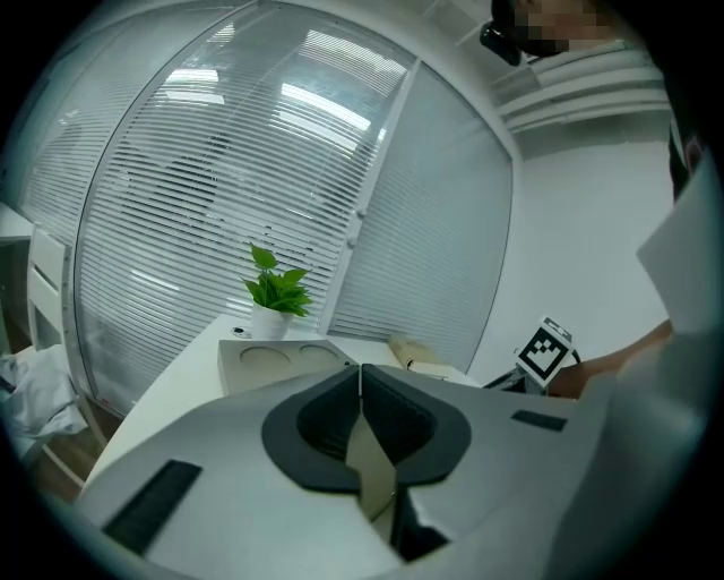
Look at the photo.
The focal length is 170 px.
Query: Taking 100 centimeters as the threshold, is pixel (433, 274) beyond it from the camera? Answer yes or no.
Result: no
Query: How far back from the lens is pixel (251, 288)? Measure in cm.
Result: I'd say 32.0 centimeters.
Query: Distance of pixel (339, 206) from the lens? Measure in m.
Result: 0.523 meters or so.
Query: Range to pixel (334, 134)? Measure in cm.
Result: I'd say 46.5 centimeters.
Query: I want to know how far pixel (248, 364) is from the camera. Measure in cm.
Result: I'd estimate 20.4 centimeters.
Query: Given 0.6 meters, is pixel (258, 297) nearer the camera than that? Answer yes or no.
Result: yes
